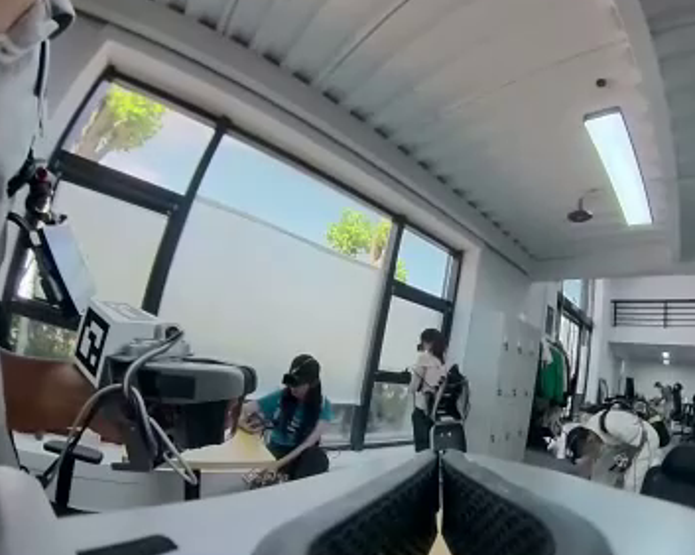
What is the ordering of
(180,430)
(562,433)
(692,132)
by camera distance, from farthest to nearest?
(562,433) > (692,132) > (180,430)

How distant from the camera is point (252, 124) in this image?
6.816 feet

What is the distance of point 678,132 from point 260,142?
113.47 inches

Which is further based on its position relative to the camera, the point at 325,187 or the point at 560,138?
the point at 325,187

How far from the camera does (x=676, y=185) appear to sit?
1.231 m

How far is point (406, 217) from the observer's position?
2846 mm

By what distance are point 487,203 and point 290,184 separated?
1.852 m

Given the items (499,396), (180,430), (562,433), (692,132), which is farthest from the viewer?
(562,433)

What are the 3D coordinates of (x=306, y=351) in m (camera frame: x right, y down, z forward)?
(-0.337, 0.572, 2.376)

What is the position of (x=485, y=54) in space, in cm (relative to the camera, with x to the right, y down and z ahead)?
(67.3, -128.1, 135.3)

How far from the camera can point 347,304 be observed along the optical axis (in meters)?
2.584

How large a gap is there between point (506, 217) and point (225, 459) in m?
3.104

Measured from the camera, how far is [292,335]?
2339 mm

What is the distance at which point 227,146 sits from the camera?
2.153 meters

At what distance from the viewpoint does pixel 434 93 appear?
176.0cm

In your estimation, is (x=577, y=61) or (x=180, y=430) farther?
(x=577, y=61)

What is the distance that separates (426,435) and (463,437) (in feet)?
1.012

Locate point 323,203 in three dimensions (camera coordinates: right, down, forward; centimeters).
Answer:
(-20.6, -60.7, 252.7)

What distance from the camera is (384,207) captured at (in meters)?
2.746

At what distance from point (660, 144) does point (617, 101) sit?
382 millimetres

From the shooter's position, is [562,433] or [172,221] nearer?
[172,221]

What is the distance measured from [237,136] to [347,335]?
175.7 cm

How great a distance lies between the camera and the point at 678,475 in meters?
0.619
